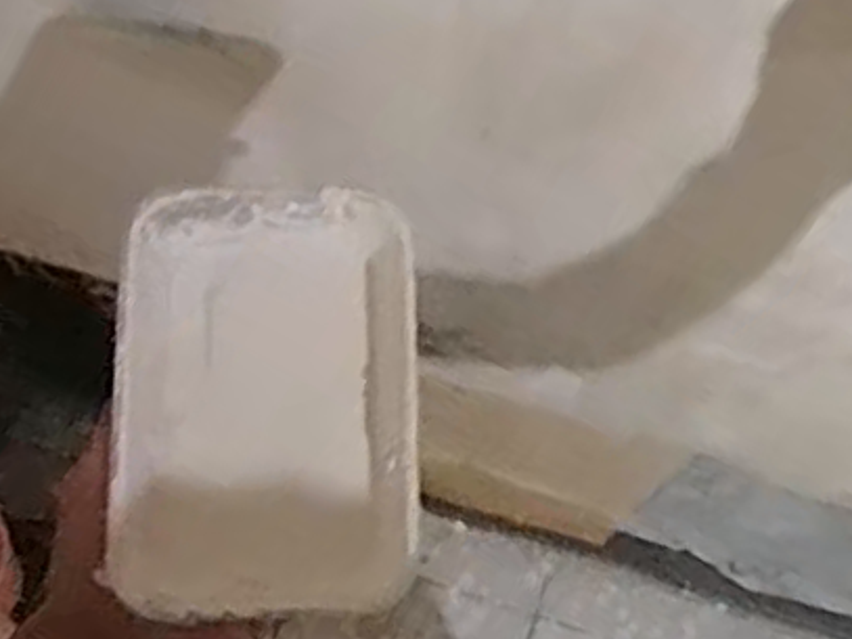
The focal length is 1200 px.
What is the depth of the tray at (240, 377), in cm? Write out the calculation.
Endpoints: (253, 191), (253, 618)
Real size: about 17.3 cm
Size in the image = 618 - 191 = 427 px
Depth = focal length * real size / size in the image = 1200 * 17.3 / 427 = 48.6 cm
